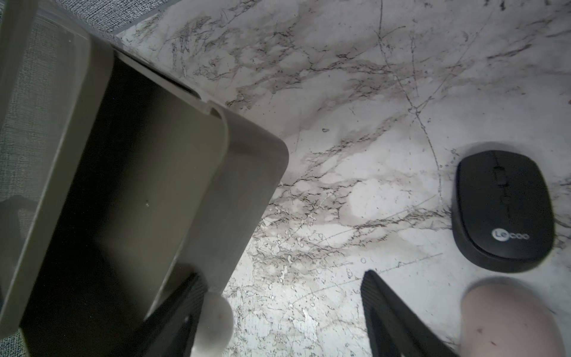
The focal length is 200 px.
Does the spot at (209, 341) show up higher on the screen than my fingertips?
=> No.
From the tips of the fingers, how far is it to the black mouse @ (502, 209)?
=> Something like 0.199 metres.
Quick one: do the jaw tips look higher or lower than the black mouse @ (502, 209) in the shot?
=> The jaw tips are lower in the shot.
